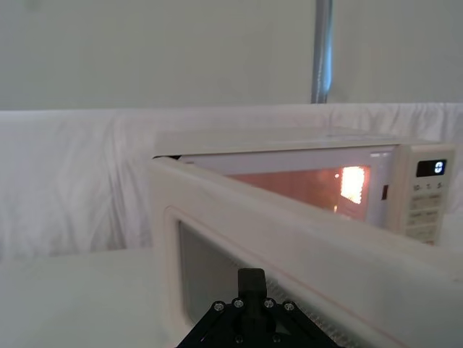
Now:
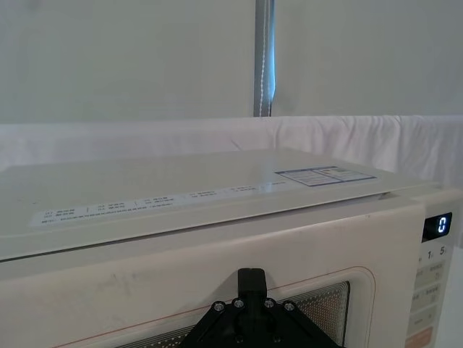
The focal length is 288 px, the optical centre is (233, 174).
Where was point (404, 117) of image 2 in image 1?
[449, 104]
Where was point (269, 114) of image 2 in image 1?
[324, 102]
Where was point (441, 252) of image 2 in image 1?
[438, 186]
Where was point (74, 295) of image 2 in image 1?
[234, 167]
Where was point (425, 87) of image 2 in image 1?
out of view
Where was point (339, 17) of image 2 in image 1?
[392, 16]
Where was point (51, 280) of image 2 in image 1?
[227, 159]
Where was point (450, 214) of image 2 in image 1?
[445, 160]
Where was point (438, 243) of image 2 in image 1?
[434, 180]
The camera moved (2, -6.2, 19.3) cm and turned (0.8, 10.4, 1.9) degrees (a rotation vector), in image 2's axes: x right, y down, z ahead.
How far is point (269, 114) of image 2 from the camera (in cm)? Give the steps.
Match in image 1: (324, 102)
Lens distortion: small
Without the rotation = (324, 102) rotated by (-0.8, -10.4, -1.9) degrees = (267, 107)
Disparity in y = 107 - 114 = -7 px, too small to triangulate
Estimated depth ~ 84.5 cm
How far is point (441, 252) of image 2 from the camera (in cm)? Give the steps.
Match in image 1: (438, 186)
Lens distortion: small
Without the rotation = (438, 186) rotated by (-0.8, -10.4, -1.9) degrees = (368, 183)
Disparity in x = 368 - 441 = -73 px
Pixels from centre = 368 - 233 = 135 px
Depth = (focal length * move right - pixels from centre * move ahead) / disparity = (288 * 2 - 135 * 19.3) / (-73) = (576 - 2605.5) / (-73) = -2029.5 / (-73) = 27.8 cm
